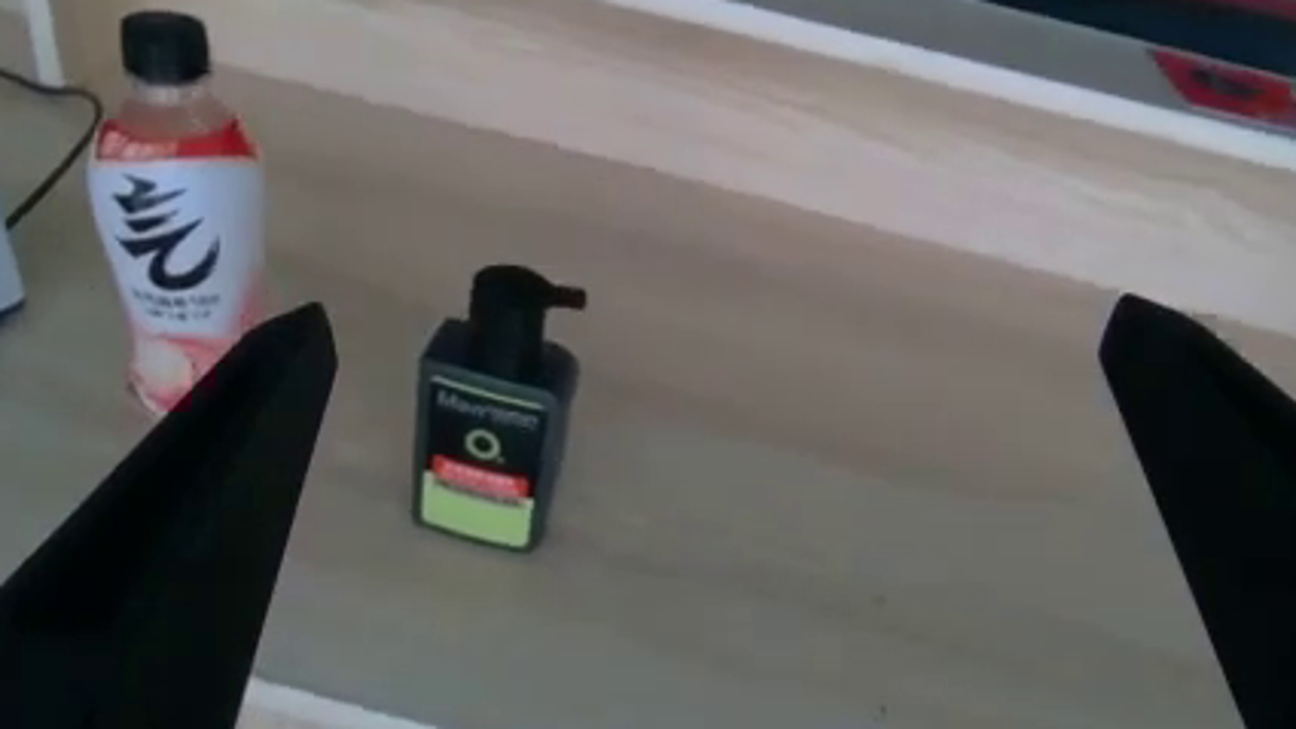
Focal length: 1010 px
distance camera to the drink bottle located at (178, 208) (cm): 37.1
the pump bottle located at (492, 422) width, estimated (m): 0.064
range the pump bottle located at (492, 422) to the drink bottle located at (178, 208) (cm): 14.4
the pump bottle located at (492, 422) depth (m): 0.423
